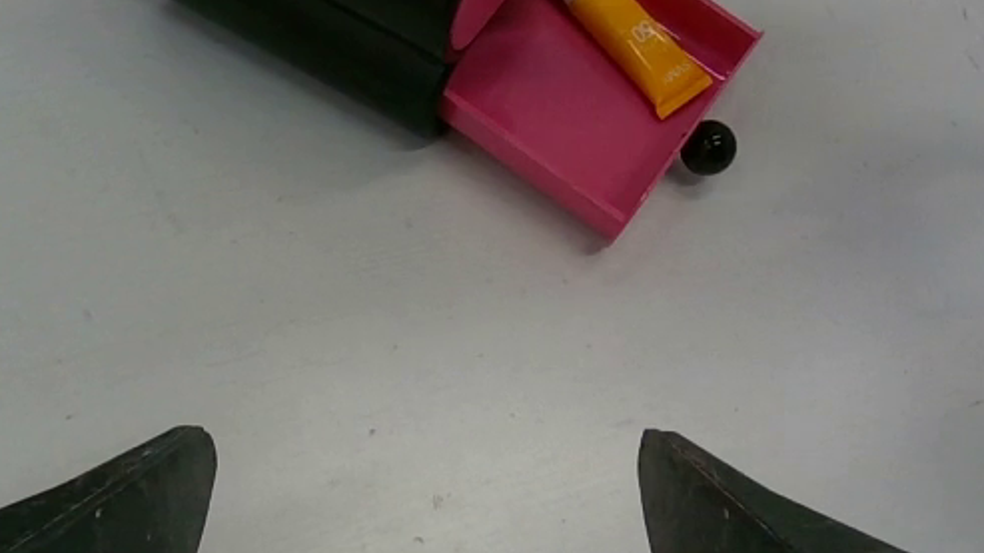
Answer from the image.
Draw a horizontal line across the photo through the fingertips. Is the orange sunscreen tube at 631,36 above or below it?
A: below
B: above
B
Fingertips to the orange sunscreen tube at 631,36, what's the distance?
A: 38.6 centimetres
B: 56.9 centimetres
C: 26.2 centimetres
A
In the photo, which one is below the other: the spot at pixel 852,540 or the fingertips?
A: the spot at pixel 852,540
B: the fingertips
A
